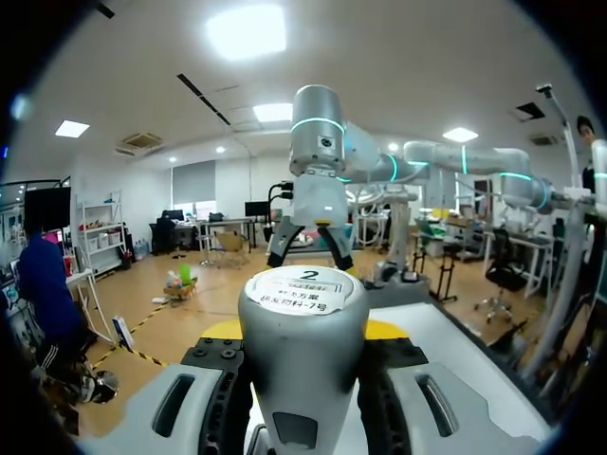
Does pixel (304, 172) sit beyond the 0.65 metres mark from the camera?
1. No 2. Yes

1

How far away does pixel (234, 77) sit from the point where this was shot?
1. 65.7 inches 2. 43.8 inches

1

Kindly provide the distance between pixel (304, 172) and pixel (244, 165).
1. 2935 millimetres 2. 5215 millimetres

2

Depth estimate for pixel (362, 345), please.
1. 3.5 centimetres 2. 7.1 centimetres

2

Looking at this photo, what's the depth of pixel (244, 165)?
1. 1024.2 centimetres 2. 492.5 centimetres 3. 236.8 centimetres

2

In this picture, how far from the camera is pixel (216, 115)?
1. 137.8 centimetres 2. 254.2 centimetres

2

